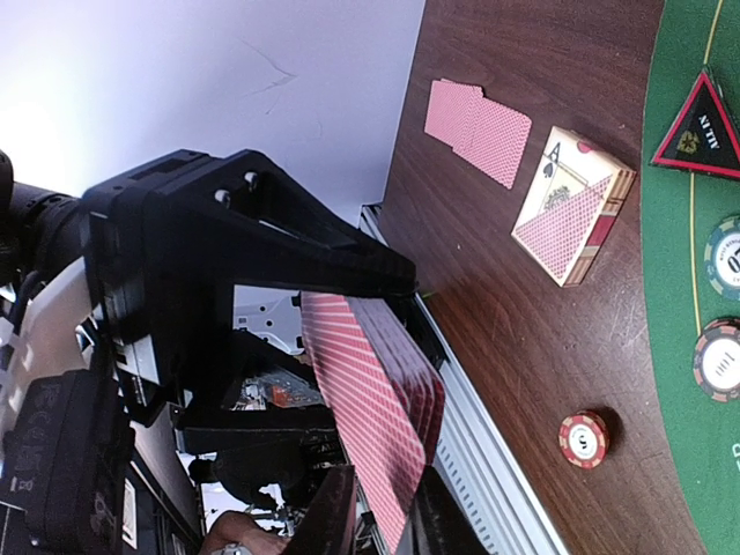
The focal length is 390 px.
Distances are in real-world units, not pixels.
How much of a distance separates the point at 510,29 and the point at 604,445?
0.336m

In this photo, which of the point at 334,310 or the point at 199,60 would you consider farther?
the point at 199,60

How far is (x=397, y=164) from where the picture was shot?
0.520 metres

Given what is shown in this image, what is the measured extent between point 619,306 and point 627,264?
28 mm

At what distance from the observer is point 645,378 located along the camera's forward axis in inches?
7.84

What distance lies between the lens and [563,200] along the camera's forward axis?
0.236 metres

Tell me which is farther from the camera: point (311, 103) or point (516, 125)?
point (311, 103)

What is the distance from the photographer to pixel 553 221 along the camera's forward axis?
0.813 feet

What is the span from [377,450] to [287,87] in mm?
504

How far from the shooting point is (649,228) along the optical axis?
7.60 inches

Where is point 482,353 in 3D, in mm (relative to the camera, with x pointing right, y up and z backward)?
(104, -76, -368)

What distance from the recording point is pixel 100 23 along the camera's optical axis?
33.7 centimetres

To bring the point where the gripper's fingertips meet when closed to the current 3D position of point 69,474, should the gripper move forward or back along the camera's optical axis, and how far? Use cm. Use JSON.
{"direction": "back", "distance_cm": 3.6}

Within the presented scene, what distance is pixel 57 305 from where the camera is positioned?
0.087 m

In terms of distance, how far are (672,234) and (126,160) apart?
24.33 inches

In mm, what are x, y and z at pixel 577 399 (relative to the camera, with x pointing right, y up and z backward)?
(149, -92, -254)

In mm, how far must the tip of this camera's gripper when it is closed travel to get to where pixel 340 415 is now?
47

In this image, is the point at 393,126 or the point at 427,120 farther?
the point at 393,126

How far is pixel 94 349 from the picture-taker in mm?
103

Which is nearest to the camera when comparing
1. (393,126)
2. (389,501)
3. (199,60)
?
(389,501)

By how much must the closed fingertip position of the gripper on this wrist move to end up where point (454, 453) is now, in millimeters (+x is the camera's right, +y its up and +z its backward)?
(89, -151, -321)

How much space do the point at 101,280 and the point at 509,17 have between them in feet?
1.163

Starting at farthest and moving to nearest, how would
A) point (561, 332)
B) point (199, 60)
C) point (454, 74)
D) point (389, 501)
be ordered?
point (199, 60) > point (454, 74) > point (561, 332) > point (389, 501)

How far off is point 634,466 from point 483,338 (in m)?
0.191

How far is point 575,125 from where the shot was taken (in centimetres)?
24.0

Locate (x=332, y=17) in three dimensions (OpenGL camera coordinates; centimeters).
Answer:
(-5.6, 33.5, -43.5)

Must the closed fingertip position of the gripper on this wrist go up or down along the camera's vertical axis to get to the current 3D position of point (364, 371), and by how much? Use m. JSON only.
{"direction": "up", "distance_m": 0.028}
